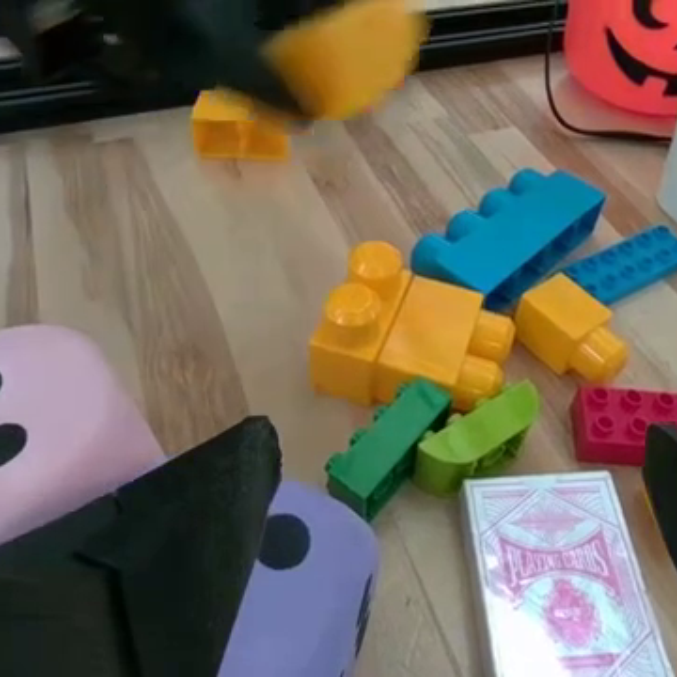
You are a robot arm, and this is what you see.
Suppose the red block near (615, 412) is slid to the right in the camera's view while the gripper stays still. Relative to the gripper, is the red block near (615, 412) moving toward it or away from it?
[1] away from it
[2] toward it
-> 1
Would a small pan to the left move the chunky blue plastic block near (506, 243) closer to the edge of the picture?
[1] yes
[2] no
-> 1
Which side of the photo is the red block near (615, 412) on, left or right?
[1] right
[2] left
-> 1
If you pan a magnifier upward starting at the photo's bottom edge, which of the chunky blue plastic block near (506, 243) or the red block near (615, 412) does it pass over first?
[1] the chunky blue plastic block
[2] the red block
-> 2
